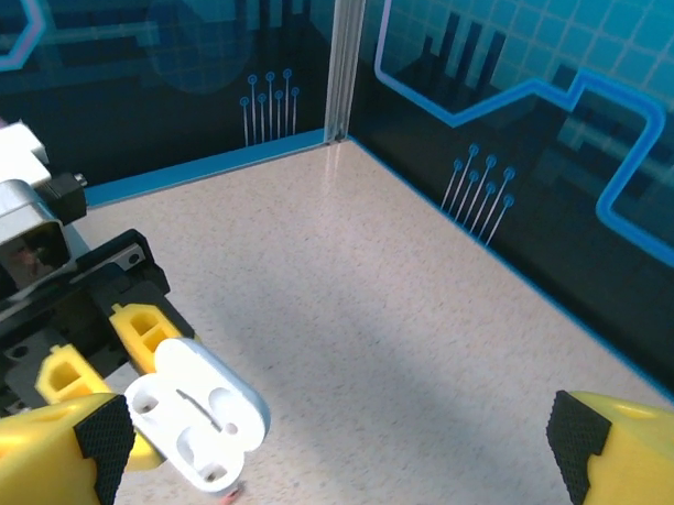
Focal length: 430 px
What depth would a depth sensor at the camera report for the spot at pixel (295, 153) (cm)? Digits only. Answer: 86.6
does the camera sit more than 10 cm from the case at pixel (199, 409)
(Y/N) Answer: Y.
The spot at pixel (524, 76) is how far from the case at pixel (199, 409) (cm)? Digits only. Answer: 59.9
